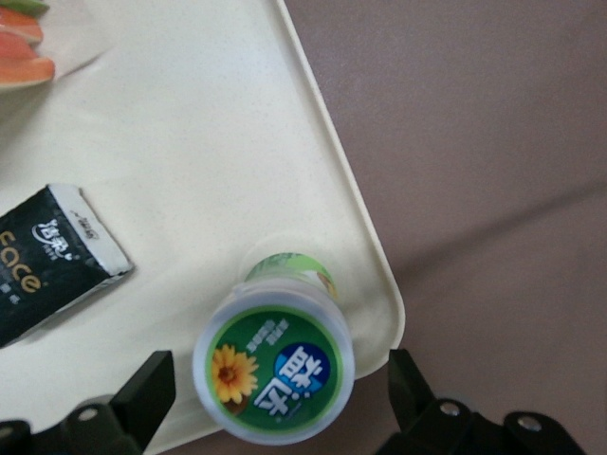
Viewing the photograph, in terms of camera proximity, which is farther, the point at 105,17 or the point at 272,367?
the point at 105,17

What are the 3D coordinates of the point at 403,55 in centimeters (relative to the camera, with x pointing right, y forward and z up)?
(5.0, 18.8, 8.9)

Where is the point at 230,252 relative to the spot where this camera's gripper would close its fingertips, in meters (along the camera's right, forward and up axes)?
(-0.032, 0.044, 0.040)

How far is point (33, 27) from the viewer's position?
18.4cm

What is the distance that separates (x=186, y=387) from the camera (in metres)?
0.207

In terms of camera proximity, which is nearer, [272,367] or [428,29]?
[272,367]

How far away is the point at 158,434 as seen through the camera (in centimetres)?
20.9

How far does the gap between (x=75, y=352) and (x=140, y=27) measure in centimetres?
18.2

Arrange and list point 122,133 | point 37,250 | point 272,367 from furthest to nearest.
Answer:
1. point 122,133
2. point 37,250
3. point 272,367

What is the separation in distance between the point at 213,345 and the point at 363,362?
0.111m

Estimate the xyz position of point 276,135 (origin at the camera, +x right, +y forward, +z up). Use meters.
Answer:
(-0.016, 0.192, 0.049)

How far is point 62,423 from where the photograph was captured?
0.093m

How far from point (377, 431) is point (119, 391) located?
0.512 ft

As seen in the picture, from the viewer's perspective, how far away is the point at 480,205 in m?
0.195

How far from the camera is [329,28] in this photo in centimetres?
18.7

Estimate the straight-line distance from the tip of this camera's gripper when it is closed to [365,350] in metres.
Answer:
0.066

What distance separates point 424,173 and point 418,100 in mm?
39

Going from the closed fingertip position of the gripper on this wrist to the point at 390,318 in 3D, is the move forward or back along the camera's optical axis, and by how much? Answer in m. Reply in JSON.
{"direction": "forward", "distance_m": 0.046}

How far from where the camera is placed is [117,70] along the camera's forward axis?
0.190m

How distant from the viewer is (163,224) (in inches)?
7.80

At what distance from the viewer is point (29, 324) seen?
0.580 ft

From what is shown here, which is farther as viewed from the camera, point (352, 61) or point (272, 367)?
point (352, 61)

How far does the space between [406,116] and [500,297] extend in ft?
0.366

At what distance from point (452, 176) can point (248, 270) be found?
12.1cm

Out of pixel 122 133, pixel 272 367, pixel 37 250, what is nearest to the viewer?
pixel 272 367

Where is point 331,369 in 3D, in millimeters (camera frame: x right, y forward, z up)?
(8, 119, -46)

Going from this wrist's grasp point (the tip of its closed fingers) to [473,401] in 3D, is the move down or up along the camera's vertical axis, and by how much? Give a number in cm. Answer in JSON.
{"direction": "down", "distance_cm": 4.6}
